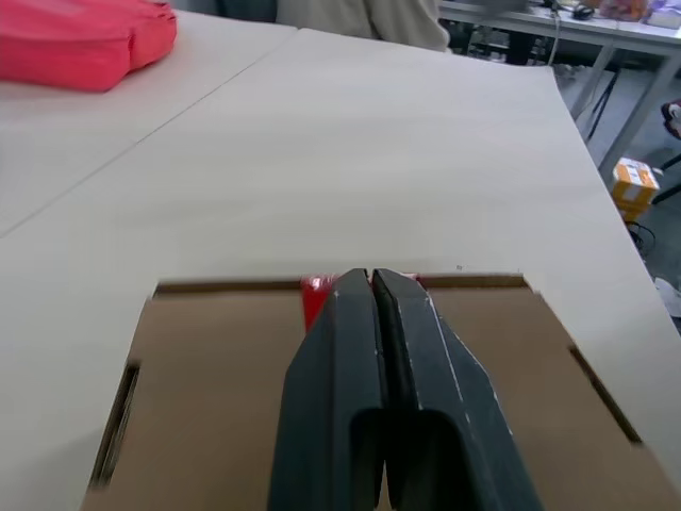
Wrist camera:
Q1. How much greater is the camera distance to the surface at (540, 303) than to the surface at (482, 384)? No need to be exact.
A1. From the viewpoint, the surface at (540, 303) is farther than the surface at (482, 384) by approximately 0.10 m.

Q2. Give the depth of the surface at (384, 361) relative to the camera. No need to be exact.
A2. The surface at (384, 361) has a depth from the camera of 0.07 m.

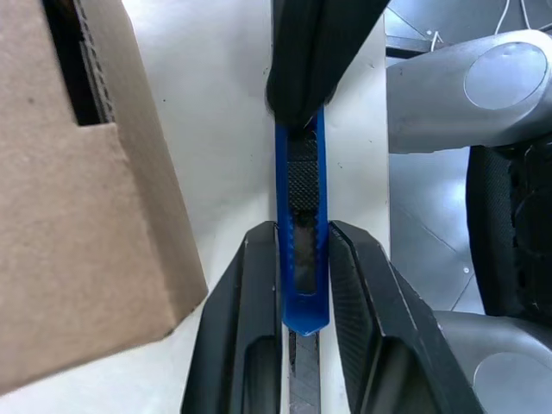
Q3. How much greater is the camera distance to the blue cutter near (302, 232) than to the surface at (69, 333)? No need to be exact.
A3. From the viewpoint, the blue cutter near (302, 232) is farther than the surface at (69, 333) by approximately 0.05 m.

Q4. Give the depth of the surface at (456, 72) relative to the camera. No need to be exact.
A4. The surface at (456, 72) has a depth from the camera of 0.28 m.

